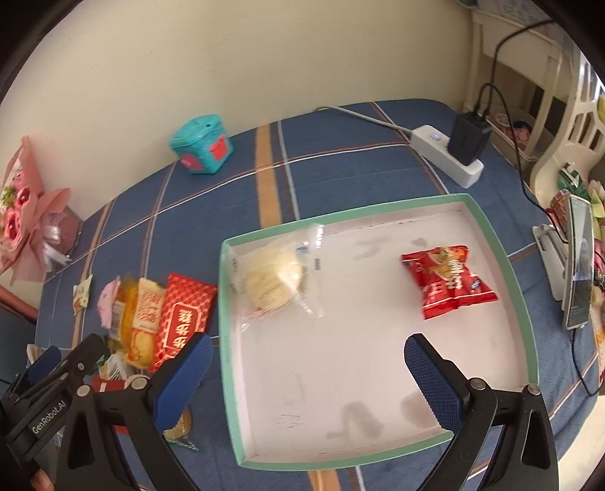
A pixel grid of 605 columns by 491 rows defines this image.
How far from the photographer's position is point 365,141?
32.0 cm

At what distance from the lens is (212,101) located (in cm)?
32.9

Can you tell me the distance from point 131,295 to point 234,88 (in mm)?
384

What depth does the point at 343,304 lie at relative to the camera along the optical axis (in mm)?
219

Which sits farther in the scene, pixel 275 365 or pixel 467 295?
pixel 275 365

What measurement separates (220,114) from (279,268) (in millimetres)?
367

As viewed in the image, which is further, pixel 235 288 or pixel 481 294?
pixel 235 288

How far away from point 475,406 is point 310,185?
0.289 metres

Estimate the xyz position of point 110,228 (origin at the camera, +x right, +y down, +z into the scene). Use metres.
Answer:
(-0.419, -0.082, 0.363)

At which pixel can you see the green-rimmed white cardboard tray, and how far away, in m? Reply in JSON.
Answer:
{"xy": [491, 334], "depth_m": 0.173}

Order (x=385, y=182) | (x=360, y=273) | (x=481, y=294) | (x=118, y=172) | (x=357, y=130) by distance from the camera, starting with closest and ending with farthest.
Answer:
1. (x=481, y=294)
2. (x=360, y=273)
3. (x=385, y=182)
4. (x=357, y=130)
5. (x=118, y=172)

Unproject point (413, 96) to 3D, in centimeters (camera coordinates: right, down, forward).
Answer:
(23.8, -37.8, 37.3)

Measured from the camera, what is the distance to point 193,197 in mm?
331

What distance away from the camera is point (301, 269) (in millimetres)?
201

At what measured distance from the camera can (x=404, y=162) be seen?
0.950 feet

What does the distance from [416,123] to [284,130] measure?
0.808ft

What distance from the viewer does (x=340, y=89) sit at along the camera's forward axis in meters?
0.358

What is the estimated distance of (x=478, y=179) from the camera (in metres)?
0.259
